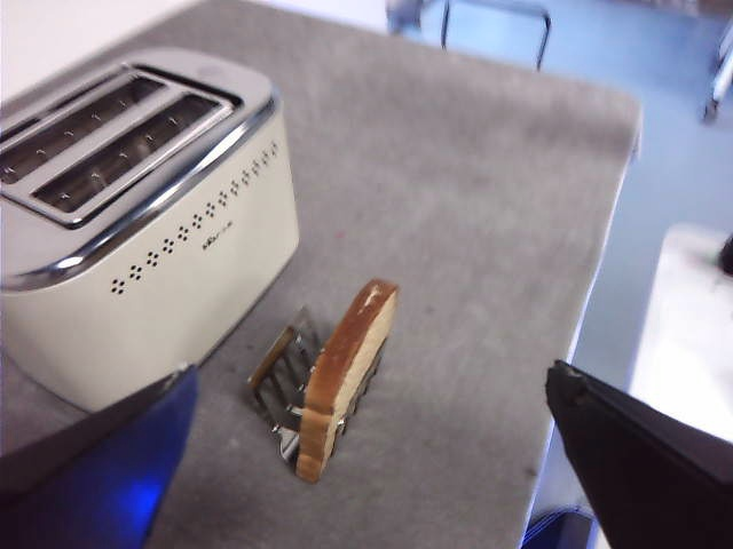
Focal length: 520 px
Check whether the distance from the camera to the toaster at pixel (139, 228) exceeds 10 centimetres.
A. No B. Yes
B. Yes
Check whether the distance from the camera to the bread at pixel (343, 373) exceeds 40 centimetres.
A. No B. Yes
A. No
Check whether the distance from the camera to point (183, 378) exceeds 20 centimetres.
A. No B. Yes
A. No
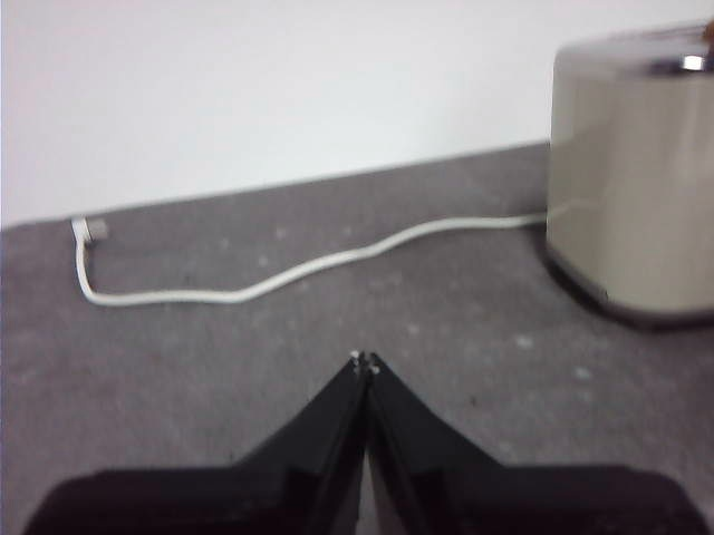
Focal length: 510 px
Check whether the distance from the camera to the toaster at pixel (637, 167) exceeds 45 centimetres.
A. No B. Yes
A. No
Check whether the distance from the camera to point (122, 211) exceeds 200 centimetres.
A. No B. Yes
A. No
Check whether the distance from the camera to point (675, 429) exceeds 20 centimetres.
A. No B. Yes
B. Yes
